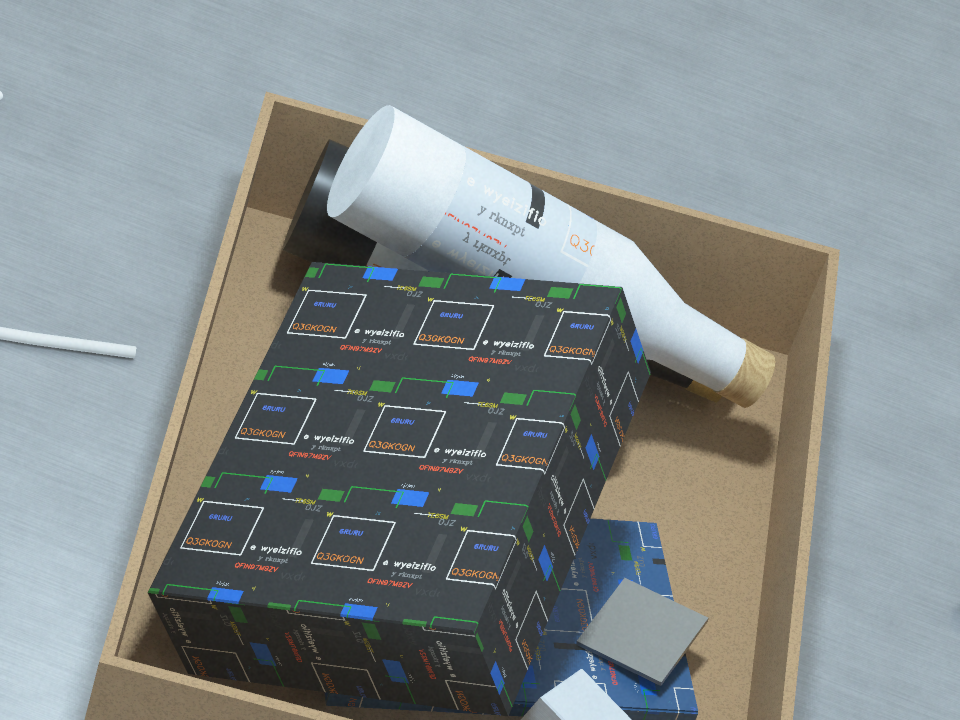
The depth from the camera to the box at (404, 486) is 5 feet.
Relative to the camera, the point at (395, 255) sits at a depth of 6 feet.
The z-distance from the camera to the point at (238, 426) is 6 feet.
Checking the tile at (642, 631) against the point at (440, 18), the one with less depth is the tile at (642, 631).
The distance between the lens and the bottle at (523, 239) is 6 feet.
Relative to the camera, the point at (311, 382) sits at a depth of 6 feet.
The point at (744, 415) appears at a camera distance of 6 feet.
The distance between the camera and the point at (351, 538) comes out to 5 feet.
